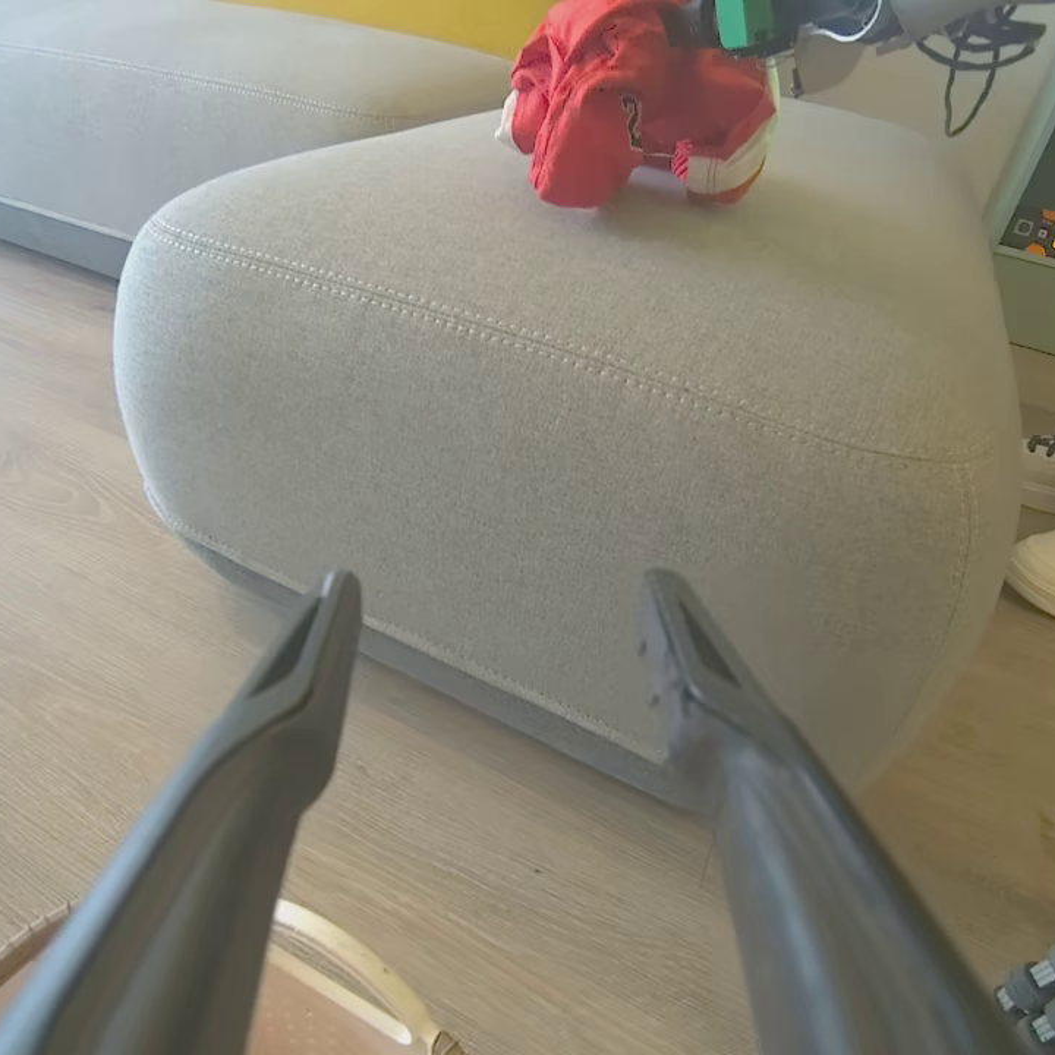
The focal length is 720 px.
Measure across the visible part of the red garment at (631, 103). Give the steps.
True span ≈ 16.1 cm
Opposite edges: (506, 103), (775, 103)
Span in pixels = 775 - 506 = 269 px
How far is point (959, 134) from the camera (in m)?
1.348
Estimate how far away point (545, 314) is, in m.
0.372
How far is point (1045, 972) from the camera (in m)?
0.350
